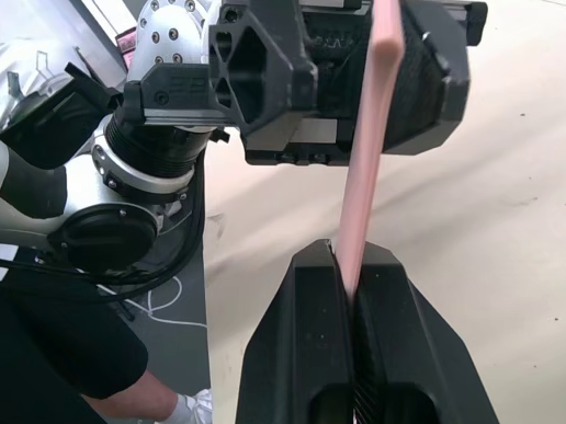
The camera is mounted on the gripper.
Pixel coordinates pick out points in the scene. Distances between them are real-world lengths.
(1) Can you estimate how far the spot at column 314, row 2 is from the spot at column 439, row 224?
Solution: 19.0cm
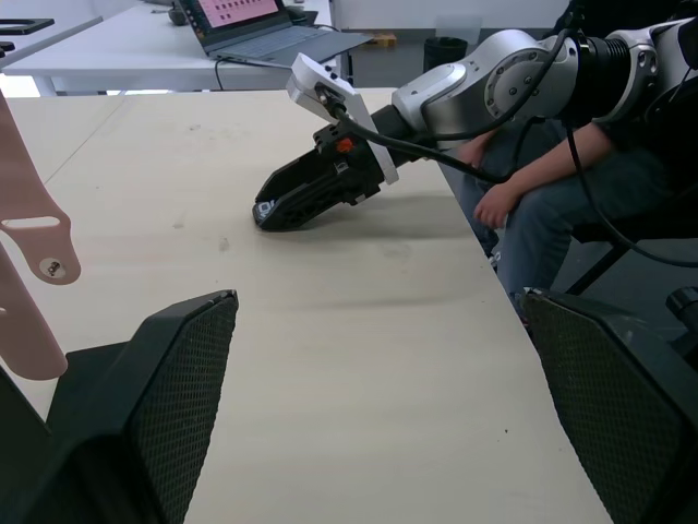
(2) Can you estimate how far the spot at column 328, row 131 is from the spot at column 408, row 106?
Solution: 6.1cm
